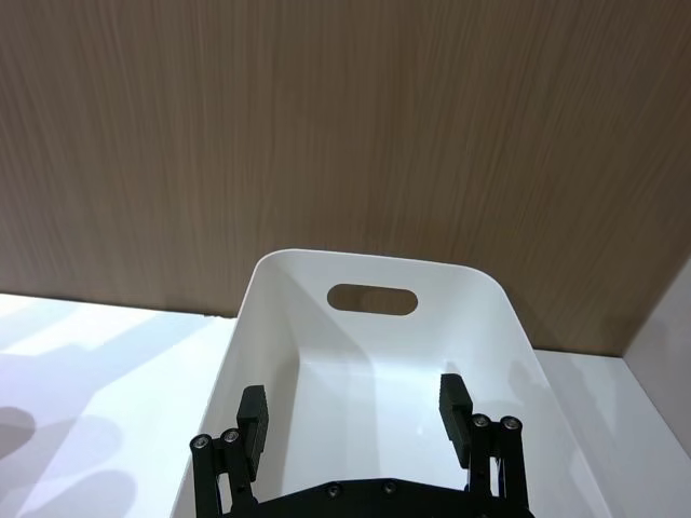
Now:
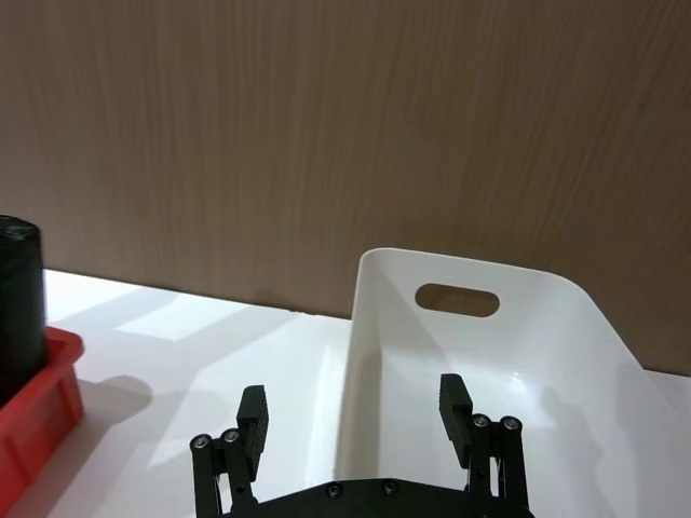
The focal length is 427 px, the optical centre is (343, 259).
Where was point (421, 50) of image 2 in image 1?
[305, 27]
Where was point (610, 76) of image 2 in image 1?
[516, 52]
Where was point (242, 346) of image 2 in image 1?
[146, 361]
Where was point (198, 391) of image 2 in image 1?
[91, 416]
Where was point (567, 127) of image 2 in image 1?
[475, 110]
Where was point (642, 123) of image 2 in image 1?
[554, 103]
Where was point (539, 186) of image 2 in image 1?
[451, 174]
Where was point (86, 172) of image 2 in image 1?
out of view
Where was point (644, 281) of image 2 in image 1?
[567, 267]
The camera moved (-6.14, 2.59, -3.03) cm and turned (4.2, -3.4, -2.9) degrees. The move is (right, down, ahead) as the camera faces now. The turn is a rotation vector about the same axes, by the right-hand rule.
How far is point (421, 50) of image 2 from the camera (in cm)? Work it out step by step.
Same point in image 1: (305, 27)
Lens distortion: small
With the camera's turn undone = (305, 27) rotated by (-4.2, 3.4, 2.9) degrees = (342, 66)
Disparity in x = 342 − 421 = -79 px
Pixels from centre = 342 − 343 = -1 px
Depth = (focal length × move right − pixels from centre × move ahead) ÷ disparity = (427 × (-6.14) − (-1) × (-3.03)) ÷ (-79) = (-2621.78 − 3.03) ÷ (-79) = -2624.81 ÷ (-79) = 33.2 cm
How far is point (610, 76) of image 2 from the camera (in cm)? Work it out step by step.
Same point in image 1: (516, 52)
Lens distortion: small
With the camera's turn undone = (516, 52) rotated by (-4.2, 3.4, 2.9) degrees = (550, 94)
Disparity in x = 550 − 610 = -60 px
Pixels from centre = 550 − 343 = 207 px
Depth = (focal length × move right − pixels from centre × move ahead) ÷ disparity = (427 × (-6.14) − 207 × (-3.03)) ÷ (-60) = (-2621.78 − (-627.21)) ÷ (-60) = -1994.57 ÷ (-60) = 33.2 cm
